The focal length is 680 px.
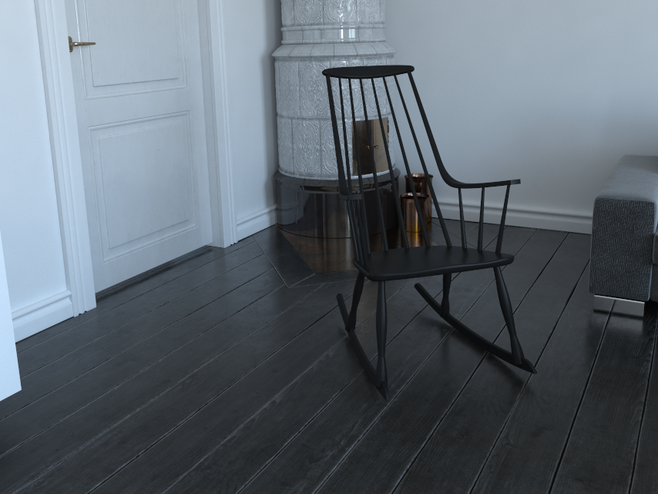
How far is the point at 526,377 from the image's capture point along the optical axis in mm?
2314

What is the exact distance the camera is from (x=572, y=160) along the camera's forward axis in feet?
12.4

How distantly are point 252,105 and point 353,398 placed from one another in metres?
2.16

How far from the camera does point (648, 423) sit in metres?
2.04

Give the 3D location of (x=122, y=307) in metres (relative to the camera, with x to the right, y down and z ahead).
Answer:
(-0.90, 0.26, 2.98)

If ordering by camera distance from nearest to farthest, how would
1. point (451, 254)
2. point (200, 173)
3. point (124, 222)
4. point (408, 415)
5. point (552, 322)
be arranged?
point (408, 415), point (451, 254), point (552, 322), point (124, 222), point (200, 173)

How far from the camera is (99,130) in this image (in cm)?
297

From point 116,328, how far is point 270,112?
5.84 feet

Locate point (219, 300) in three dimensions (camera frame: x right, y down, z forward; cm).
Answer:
(-48, 23, 303)

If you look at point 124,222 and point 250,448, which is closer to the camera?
point 250,448

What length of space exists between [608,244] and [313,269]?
1363mm

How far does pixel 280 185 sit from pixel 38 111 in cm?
164

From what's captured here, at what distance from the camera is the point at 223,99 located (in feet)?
11.7

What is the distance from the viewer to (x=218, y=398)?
223 centimetres

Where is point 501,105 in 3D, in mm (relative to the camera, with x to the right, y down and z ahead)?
(1000, -819, 3876)

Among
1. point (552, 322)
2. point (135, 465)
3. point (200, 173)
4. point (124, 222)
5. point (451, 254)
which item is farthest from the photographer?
point (200, 173)

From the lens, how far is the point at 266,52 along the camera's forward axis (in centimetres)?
392

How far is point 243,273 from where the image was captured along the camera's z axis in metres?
3.35

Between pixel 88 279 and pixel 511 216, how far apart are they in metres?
2.40

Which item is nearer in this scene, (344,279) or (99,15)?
(99,15)

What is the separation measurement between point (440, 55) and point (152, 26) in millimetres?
1711

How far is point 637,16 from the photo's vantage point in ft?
11.2

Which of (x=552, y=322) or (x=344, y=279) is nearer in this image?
(x=552, y=322)
